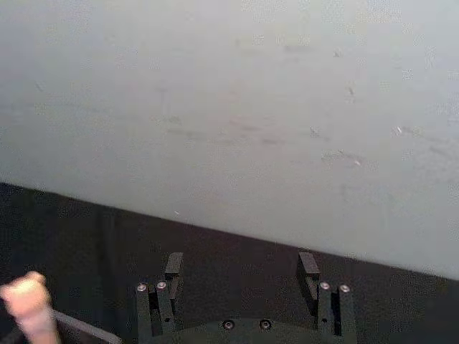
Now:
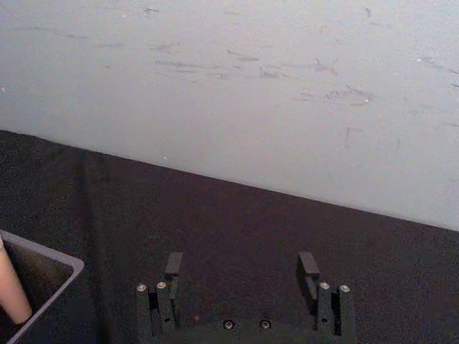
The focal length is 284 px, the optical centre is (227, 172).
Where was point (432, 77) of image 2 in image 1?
[413, 143]
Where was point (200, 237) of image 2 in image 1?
[210, 293]
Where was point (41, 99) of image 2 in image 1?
[64, 161]
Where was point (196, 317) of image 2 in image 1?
out of view
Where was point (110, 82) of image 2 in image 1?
[127, 147]
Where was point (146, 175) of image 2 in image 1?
[159, 231]
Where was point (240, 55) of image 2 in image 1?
[243, 125]
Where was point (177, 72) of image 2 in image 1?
[187, 139]
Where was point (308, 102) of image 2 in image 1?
[305, 164]
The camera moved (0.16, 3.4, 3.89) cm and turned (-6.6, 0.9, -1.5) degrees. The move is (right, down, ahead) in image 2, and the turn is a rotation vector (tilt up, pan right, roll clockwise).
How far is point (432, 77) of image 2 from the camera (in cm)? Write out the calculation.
In image 1: (413, 143)
Lens distortion: small
With the camera's turn undone = (413, 143) rotated by (6.6, -0.9, 1.5) degrees = (411, 115)
Shift in y = 115 - 77 = 38 px
Pixels from centre = 115 - 172 = -57 px
Depth = (focal length · move down - pixels from centre · move ahead) / shift = (284 · 3.4 - (-57) · 3.89) / 38 = (965.6 - (-221.73)) / 38 = 1187.33 / 38 = 31.2 cm
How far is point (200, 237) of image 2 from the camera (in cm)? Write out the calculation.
In image 1: (210, 293)
Lens distortion: small
With the camera's turn undone = (210, 293) rotated by (6.6, -0.9, 1.5) degrees = (204, 256)
Shift in y = 256 - 237 = 19 px
Pixels from centre = 256 - 172 = 84 px
Depth = (focal length · move down - pixels from centre · move ahead) / shift = (284 · 3.4 - 84 · 3.89) / 19 = (965.6 - 326.76) / 19 = 638.84 / 19 = 33.6 cm
